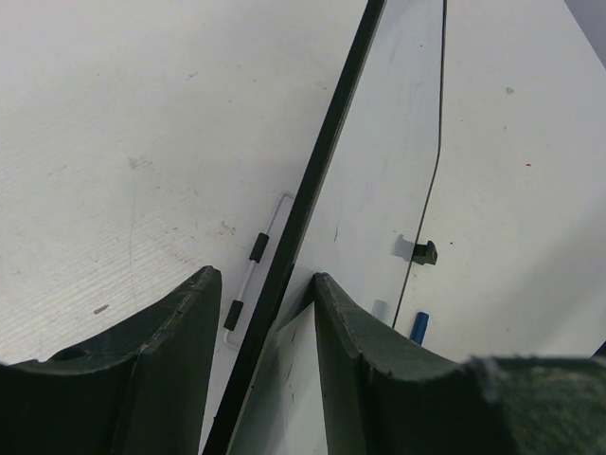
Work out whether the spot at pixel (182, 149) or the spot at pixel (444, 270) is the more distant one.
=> The spot at pixel (444, 270)
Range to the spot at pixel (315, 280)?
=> 13.4 cm
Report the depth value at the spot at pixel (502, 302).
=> 47.1 cm
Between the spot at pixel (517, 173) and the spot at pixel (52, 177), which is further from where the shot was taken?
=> The spot at pixel (517, 173)
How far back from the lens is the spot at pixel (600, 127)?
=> 58.0 cm
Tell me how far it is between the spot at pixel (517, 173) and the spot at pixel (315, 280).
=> 46.5 cm
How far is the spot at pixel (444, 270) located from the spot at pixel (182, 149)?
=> 30.0 cm
